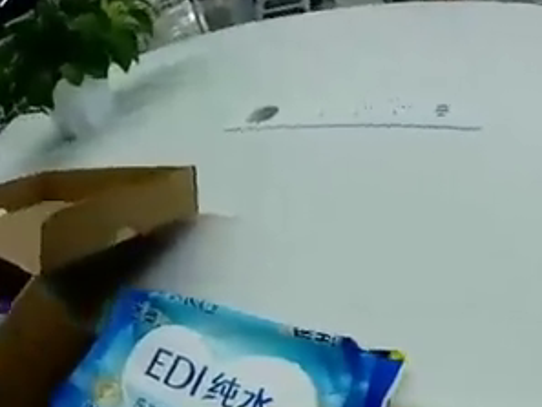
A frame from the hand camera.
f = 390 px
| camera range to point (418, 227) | 25 centimetres |
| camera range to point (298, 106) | 46 centimetres |
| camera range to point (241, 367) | 17 centimetres |
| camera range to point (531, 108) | 32 centimetres |
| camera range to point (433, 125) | 34 centimetres |
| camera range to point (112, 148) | 58 centimetres |
